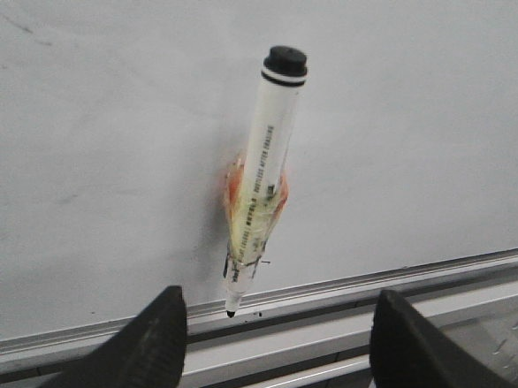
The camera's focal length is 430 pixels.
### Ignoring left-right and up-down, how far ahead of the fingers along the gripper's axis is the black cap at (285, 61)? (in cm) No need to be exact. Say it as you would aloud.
Five centimetres.

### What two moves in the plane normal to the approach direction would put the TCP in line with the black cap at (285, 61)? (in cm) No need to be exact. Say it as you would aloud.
Zero centimetres right; six centimetres up.

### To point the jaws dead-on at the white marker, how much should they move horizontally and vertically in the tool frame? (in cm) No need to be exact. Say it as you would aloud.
One centimetre left; one centimetre up.

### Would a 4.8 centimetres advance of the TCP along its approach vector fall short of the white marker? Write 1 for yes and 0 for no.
1

